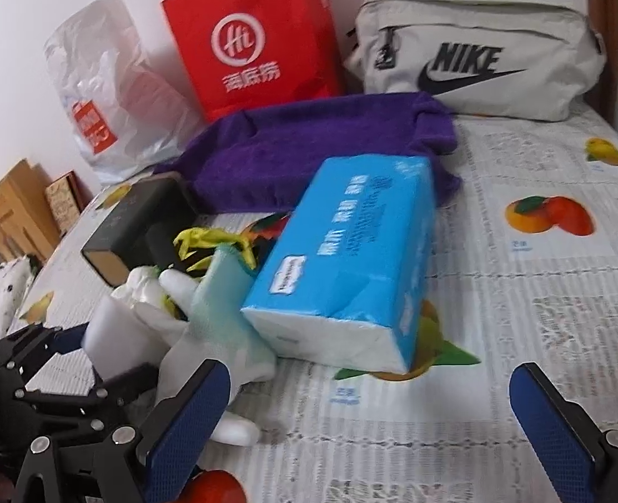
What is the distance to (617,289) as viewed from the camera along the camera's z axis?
6.65 inches

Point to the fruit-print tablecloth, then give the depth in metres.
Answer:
[611,234], 0.202 metres

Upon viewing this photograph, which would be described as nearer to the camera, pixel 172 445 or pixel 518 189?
pixel 172 445

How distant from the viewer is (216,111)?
1.776 feet

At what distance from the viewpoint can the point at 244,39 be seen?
1.419ft

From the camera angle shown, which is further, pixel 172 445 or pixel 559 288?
pixel 559 288

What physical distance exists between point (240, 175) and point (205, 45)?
0.242 meters

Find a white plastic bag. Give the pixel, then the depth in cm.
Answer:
(101,89), 43.1 cm

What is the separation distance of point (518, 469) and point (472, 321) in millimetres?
100

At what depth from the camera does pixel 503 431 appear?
0.466 ft

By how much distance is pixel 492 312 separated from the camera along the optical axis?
0.197 metres

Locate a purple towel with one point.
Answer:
[322, 139]

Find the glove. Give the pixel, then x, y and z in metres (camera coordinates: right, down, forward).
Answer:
[223,327], at (-0.051, 0.044, 0.194)

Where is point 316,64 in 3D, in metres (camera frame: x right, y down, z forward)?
(0.001, -0.270, 0.443)

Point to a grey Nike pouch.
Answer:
(479,55)

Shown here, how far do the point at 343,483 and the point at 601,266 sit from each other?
236 millimetres

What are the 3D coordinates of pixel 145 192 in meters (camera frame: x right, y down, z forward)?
(-0.182, -0.065, 0.344)

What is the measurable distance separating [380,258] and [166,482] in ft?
0.486

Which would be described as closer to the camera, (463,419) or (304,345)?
(463,419)

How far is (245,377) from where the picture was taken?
19.2 centimetres

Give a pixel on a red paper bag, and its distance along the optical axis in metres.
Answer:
[256,34], 0.423 metres

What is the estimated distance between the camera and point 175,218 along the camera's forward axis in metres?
0.356

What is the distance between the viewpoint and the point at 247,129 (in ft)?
1.666
